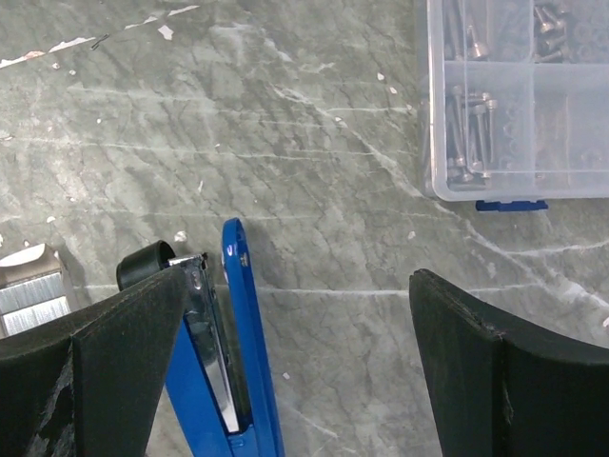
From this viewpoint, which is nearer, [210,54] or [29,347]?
[29,347]

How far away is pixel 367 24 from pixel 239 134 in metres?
0.10

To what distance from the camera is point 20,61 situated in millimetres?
219

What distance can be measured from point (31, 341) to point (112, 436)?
31 mm

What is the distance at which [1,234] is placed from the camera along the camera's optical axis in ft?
0.72

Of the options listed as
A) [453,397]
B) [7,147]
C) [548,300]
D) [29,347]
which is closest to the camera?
[29,347]

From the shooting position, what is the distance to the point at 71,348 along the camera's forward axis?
81 mm

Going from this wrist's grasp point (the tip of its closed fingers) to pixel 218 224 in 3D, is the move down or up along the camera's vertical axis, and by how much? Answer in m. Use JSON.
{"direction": "up", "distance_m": 0.020}

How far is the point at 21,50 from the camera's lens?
0.22 metres

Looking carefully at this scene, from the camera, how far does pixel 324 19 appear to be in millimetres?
234

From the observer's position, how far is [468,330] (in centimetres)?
9.2

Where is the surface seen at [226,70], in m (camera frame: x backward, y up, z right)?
(-0.229, 0.088, -0.043)

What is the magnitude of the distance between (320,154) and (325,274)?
0.07 meters

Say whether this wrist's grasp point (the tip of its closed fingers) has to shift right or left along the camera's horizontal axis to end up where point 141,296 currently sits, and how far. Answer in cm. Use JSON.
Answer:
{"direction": "left", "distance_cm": 4.2}

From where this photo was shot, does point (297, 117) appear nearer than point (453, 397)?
No

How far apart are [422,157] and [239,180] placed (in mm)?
105

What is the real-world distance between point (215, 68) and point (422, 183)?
134mm

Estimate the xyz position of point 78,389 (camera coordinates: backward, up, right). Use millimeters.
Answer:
(-83, -32, -45)

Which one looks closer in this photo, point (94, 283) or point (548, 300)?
point (94, 283)

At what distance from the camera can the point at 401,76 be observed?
0.783ft

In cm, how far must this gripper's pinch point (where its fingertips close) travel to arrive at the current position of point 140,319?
5.6

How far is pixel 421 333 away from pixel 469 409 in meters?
0.04

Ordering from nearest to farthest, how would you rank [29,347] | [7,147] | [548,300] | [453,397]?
1. [29,347]
2. [453,397]
3. [7,147]
4. [548,300]

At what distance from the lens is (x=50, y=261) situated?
0.704 ft

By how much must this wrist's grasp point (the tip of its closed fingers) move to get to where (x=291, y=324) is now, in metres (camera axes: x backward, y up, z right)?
(-0.086, -0.036, -0.005)

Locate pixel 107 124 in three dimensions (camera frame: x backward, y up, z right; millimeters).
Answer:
(-224, 56, -107)

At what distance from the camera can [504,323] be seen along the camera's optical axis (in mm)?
90
